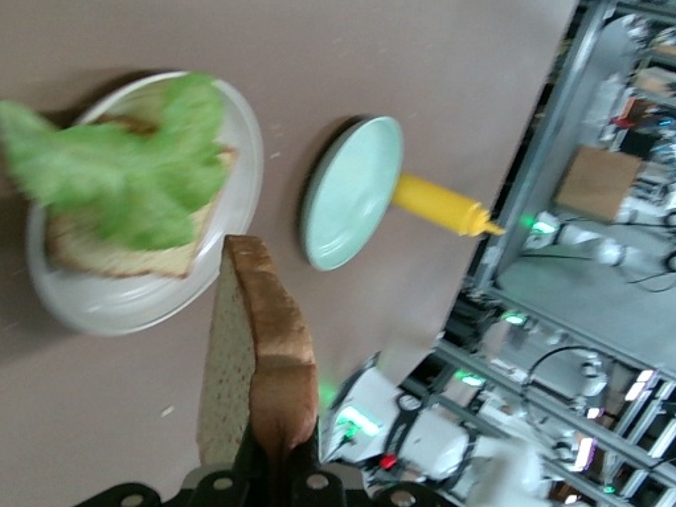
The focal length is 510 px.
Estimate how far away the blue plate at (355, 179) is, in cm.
61.8
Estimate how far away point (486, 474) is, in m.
1.00
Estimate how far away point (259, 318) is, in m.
0.16
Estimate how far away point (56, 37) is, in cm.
28.3
